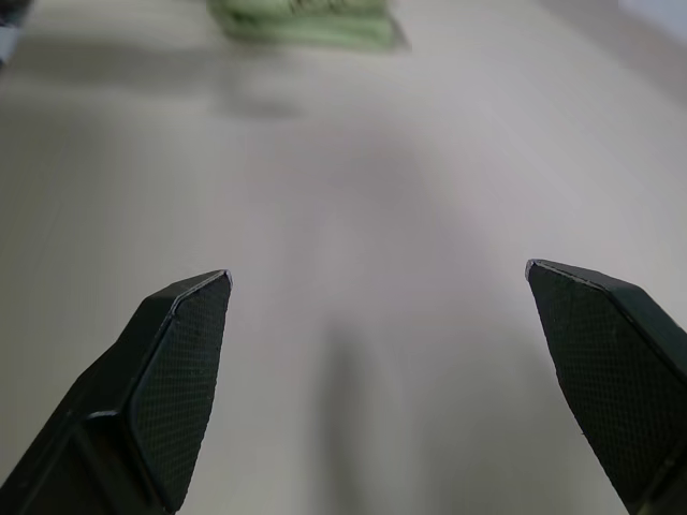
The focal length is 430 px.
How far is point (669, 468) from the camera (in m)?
0.062
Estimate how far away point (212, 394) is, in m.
0.087
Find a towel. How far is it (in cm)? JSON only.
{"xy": [351, 24], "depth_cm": 37.8}
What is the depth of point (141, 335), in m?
0.066
